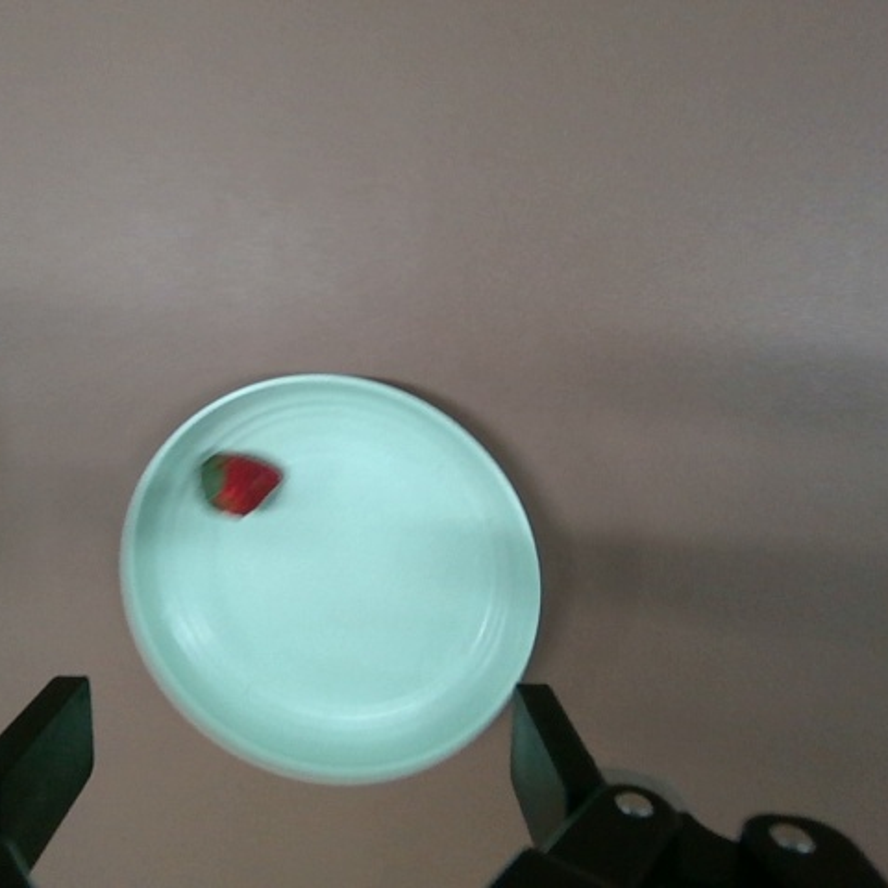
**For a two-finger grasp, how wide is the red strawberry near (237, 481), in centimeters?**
3.5cm.

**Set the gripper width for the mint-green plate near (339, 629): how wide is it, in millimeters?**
198mm.

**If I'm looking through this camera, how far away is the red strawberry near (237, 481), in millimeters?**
329mm.

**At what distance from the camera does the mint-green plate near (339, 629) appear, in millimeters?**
360mm.

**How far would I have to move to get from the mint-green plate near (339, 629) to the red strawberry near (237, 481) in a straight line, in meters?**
0.094m.

